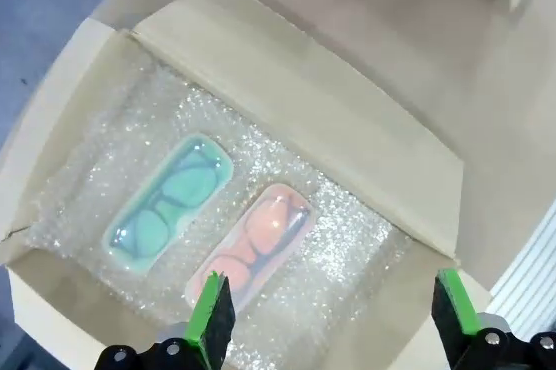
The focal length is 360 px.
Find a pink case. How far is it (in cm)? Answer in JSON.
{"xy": [273, 227], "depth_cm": 38.2}
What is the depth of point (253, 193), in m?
0.376
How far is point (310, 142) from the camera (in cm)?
27.8
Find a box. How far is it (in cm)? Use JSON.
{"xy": [215, 34], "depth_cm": 28.7}
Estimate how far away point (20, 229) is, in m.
0.271
